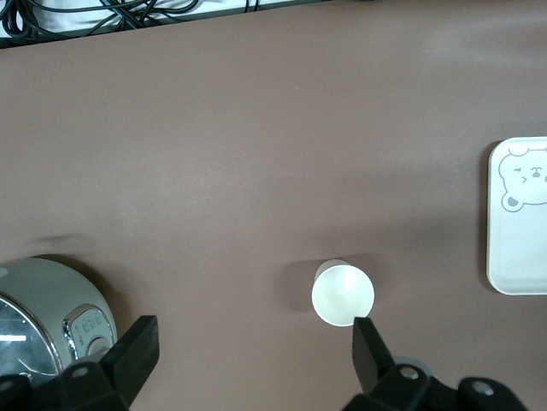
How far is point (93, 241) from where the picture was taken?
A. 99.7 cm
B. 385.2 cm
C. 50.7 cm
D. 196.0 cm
C

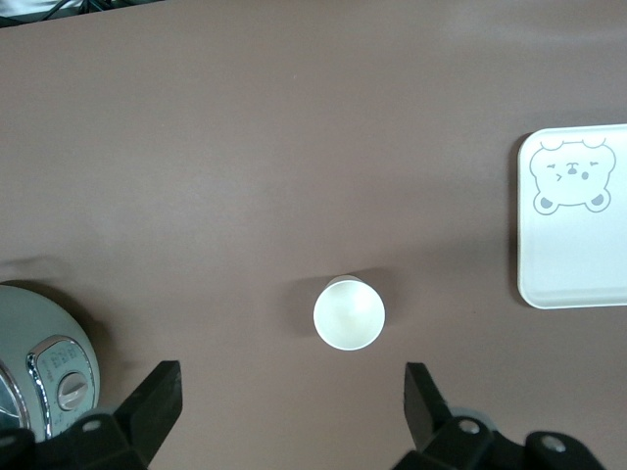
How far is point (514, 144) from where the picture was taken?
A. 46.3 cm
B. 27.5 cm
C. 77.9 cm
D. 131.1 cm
A

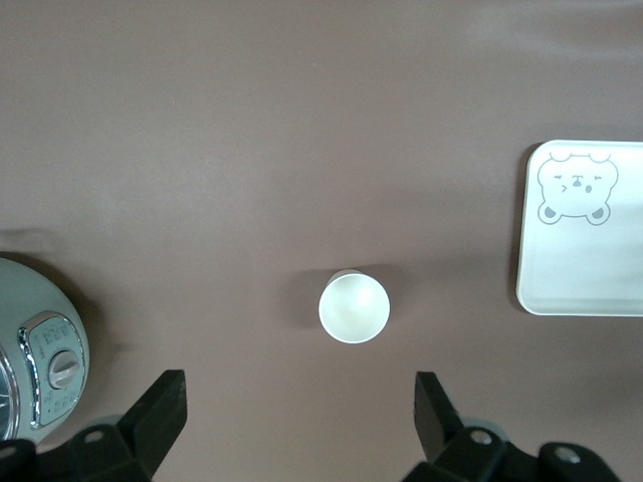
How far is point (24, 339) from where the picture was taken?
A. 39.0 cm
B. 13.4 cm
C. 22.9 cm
A

